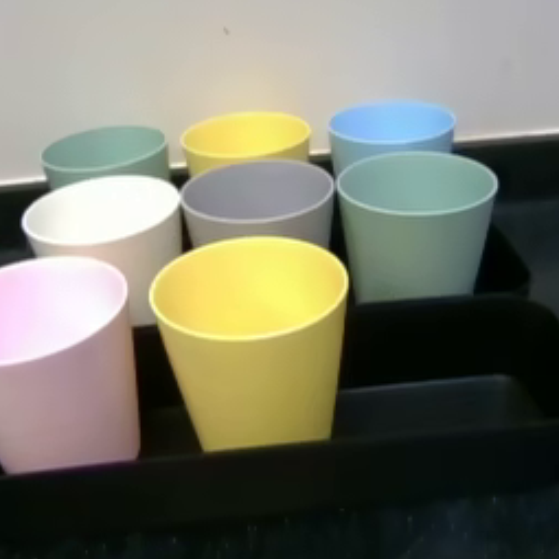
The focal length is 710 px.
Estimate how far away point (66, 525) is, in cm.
27.7
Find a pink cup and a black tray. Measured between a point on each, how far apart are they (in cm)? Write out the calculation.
Pink cup: pixel (25, 336), depth ≈ 29.1 cm
Black tray: pixel (472, 448), depth ≈ 26.4 cm
Difference across the image ≈ 18.1 cm
Depth difference = 29.1 - 26.4 = 2.7 cm
Distance = √(difference across the image² + depth difference²) = √(18.1² + 2.7²) = 18.3 cm
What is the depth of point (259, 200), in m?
0.369
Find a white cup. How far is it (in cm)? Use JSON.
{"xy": [108, 218], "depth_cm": 36.2}
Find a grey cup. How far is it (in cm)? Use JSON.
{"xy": [264, 196], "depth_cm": 36.9}
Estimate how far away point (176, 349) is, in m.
0.248
